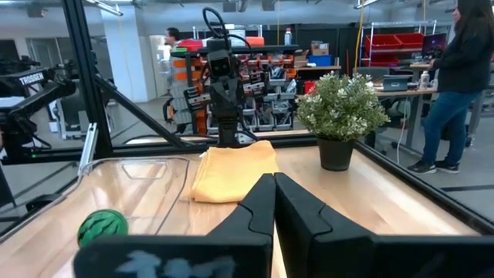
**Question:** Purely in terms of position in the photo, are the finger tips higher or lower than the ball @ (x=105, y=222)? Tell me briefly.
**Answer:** In the photo, the finger tips appear higher than the ball @ (x=105, y=222).

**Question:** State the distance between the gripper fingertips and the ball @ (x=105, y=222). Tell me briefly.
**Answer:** The ball @ (x=105, y=222) lies roughly 30.3 centimetres from the fingertips.

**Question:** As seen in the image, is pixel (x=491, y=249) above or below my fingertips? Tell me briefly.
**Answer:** In the image, pixel (x=491, y=249) is below the fingertips.

